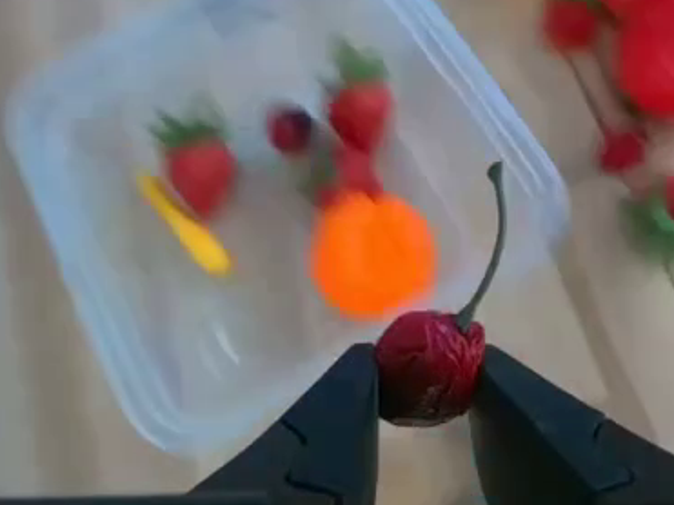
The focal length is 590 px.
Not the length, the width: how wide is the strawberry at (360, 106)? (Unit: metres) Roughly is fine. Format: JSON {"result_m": 0.03}
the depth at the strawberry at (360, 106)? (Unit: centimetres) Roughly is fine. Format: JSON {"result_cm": 26}
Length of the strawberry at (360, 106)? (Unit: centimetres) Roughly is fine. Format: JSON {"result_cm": 4}
